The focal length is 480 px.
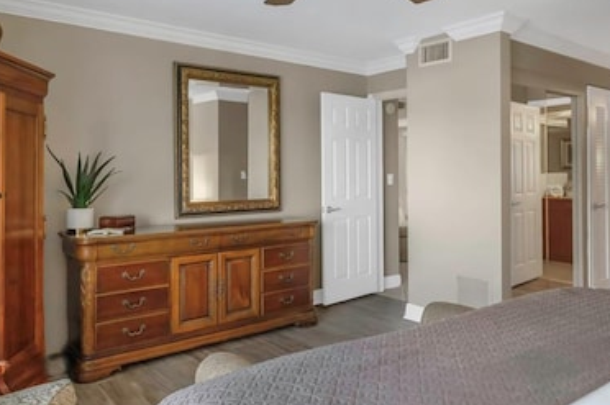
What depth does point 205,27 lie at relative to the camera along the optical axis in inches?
146

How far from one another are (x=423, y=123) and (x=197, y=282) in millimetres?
2192

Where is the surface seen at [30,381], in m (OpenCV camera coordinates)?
(-1.38, 0.89, 2.67)

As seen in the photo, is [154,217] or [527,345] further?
[154,217]

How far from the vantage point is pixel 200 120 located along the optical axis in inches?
157

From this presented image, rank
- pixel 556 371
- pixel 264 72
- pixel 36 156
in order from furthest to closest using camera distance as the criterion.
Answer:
pixel 264 72, pixel 36 156, pixel 556 371

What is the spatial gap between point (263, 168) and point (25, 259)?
6.83 feet

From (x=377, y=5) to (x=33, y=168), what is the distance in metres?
2.29

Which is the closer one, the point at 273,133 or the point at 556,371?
the point at 556,371

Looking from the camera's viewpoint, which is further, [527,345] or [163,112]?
[163,112]

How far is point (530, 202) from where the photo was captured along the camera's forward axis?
17.3 ft

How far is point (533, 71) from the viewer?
3.73 metres

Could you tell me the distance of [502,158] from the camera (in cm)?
342

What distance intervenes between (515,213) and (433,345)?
411 centimetres

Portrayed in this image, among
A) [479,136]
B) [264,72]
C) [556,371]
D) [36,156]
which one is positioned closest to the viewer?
[556,371]

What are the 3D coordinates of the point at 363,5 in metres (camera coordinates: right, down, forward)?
(0.40, -1.34, 3.11)

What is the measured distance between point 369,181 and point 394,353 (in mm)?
3503

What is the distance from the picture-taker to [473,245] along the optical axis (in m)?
3.66

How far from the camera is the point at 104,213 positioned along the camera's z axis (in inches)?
143

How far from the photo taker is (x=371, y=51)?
438cm

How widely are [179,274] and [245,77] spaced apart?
175cm

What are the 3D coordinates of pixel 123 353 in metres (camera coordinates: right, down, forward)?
(-1.14, 0.95, 3.30)

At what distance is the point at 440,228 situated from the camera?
3913 mm
